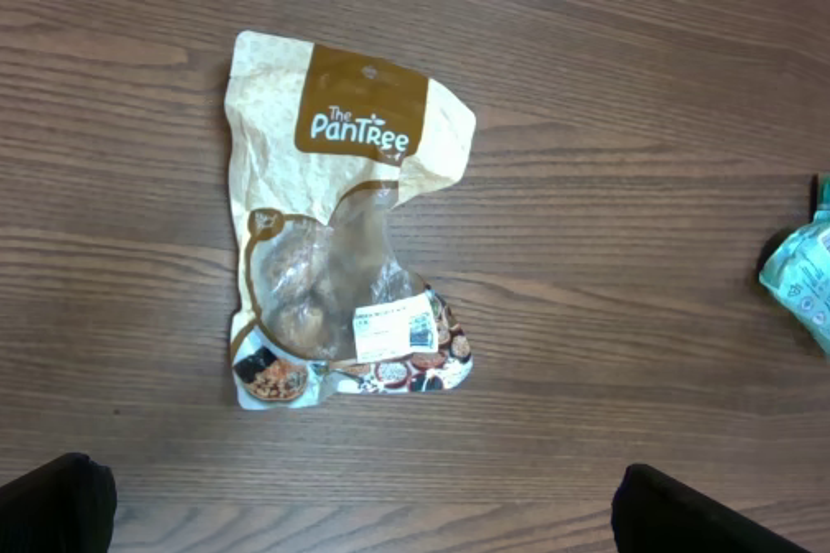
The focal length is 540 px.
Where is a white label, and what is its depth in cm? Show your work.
Position in the image: (394, 326)
Opposite edges: (354, 335), (433, 321)
Size in pixels = sqrt((433 - 354)**2 + (335 - 321)**2) = 80 px
Actual size ~ 4.7 cm
Depth = focal length * actual size / size in pixels = 540 * 4.7 / 80 = 31.7 cm
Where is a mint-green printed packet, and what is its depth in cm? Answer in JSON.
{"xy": [822, 272], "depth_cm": 43.1}
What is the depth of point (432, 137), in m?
0.302
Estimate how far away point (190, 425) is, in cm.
33.0
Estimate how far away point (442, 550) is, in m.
0.371
